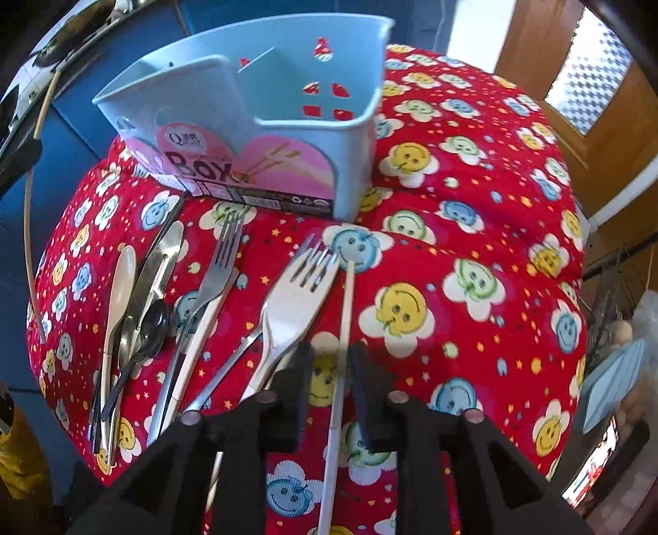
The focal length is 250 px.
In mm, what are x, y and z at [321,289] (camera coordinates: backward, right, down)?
(-123, -4, 2)

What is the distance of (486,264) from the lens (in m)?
0.15

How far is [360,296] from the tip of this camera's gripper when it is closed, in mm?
35

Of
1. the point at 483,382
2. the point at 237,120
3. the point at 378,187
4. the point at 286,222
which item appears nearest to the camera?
the point at 237,120

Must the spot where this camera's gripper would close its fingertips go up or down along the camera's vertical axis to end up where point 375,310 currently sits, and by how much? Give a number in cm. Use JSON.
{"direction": "up", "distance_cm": 2.3}

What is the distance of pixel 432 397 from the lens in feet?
0.38

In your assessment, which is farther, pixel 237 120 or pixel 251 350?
pixel 251 350

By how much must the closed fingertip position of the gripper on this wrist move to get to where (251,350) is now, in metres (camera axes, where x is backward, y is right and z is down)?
(0.000, -0.044, -0.002)

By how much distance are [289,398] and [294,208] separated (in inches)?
4.52

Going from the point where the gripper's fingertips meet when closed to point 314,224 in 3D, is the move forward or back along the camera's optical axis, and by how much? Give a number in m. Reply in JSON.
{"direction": "forward", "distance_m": 0.020}

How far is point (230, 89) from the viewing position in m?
0.07

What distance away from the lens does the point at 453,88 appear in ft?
0.63

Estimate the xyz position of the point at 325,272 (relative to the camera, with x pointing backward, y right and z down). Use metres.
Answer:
(-0.129, -0.002, -0.007)

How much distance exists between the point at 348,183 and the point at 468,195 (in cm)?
9.5

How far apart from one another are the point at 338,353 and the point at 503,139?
0.783ft

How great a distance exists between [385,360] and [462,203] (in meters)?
0.12

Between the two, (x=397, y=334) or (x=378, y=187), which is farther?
(x=378, y=187)

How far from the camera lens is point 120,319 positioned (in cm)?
12.9

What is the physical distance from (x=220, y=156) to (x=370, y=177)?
0.346 ft

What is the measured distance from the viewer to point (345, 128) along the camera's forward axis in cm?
8.6

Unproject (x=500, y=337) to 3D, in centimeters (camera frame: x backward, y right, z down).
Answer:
(-12.1, 9.9, 3.0)

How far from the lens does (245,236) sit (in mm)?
151

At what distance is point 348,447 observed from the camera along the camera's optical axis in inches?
4.35

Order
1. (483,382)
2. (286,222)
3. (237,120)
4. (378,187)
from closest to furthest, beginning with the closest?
(237,120) < (483,382) < (286,222) < (378,187)

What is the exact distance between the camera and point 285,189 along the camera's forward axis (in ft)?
0.44

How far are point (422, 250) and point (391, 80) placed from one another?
20.3 centimetres
